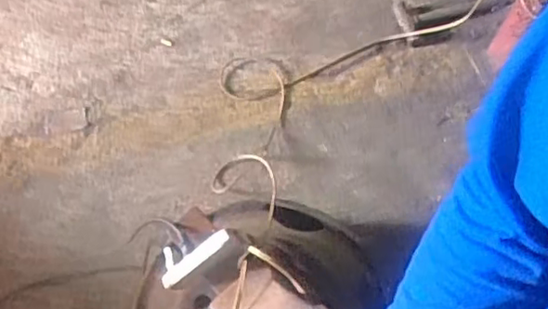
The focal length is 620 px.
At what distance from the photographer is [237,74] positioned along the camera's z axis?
1.691 metres

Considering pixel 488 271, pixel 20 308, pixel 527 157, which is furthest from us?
pixel 20 308

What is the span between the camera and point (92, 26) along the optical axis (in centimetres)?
175.7

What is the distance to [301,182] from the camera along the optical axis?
153.4 cm

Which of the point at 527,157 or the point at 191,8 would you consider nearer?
the point at 527,157

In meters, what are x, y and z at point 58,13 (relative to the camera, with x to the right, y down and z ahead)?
(-0.604, -0.395, 1.788)

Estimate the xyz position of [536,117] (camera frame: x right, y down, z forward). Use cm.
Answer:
(15.9, -2.2, 37.2)

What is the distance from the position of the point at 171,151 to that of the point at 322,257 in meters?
0.534

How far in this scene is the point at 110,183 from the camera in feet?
4.976

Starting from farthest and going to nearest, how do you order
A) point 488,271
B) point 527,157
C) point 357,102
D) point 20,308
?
point 357,102 > point 20,308 > point 488,271 > point 527,157

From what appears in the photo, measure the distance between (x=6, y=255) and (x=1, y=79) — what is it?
1.554 feet

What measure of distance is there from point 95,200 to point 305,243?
1.834 feet

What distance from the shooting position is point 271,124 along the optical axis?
1.605 meters

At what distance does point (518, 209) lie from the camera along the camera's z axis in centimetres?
41.3

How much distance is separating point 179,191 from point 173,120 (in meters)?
0.209

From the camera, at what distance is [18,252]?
151.4 cm

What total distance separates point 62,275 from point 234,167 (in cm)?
47.2

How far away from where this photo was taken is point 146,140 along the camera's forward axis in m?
1.590

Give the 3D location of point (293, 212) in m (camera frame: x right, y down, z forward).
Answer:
(0.041, 0.119, 1.277)

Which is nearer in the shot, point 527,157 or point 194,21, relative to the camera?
point 527,157

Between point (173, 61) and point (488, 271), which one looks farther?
point (173, 61)

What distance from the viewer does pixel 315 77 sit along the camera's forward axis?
5.479 ft

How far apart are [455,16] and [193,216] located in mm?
1053
